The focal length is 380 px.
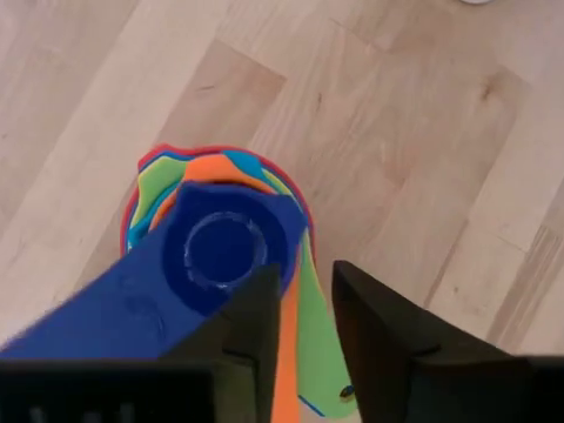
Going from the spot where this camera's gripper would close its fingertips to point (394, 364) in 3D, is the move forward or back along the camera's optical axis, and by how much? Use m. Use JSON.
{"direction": "back", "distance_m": 0.046}

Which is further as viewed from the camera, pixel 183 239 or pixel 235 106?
pixel 235 106

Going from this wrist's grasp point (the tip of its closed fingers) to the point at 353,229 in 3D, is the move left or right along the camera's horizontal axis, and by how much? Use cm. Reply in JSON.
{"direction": "right", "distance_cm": 3.5}

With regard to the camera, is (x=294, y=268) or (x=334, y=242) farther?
(x=334, y=242)

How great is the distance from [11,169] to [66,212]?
0.122ft

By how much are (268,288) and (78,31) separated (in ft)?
0.67

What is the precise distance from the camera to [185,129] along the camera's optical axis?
21.7 centimetres

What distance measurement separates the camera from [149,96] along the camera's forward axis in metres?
0.21

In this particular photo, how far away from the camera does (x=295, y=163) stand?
0.23 metres

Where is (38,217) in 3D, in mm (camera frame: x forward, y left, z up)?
(205, 134, -4)

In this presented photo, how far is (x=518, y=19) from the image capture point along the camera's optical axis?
247 millimetres

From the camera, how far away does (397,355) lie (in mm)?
62

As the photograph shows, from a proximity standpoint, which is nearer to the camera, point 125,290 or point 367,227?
point 125,290

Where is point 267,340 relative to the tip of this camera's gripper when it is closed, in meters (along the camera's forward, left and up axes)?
(-0.039, 0.010, -0.004)

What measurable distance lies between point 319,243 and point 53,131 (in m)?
0.16

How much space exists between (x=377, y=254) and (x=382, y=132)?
74 millimetres

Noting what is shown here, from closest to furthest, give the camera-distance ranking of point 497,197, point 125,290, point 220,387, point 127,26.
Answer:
point 220,387 < point 125,290 < point 127,26 < point 497,197

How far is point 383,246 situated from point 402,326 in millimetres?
169

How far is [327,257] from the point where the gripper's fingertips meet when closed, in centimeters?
11.8

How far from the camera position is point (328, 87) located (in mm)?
229

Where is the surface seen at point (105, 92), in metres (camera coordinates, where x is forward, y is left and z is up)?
(0.211, 0.099, 0.067)

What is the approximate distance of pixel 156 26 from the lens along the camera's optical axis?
0.22 meters

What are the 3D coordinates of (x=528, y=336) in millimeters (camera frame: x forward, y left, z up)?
(243, -156, -80)

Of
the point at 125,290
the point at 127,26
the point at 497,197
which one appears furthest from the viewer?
the point at 497,197

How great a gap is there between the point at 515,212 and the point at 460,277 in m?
0.06

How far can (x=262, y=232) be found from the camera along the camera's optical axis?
14.9cm

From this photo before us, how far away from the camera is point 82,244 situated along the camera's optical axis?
20.8 cm
